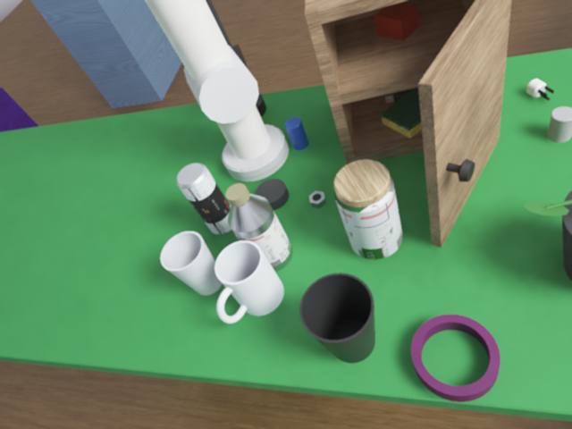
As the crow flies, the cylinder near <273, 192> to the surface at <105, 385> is 1189 millimetres.
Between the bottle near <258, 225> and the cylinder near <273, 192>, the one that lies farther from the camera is the cylinder.
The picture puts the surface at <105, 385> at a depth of 1543 millimetres.
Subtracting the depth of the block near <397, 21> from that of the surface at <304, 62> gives 1755 millimetres.
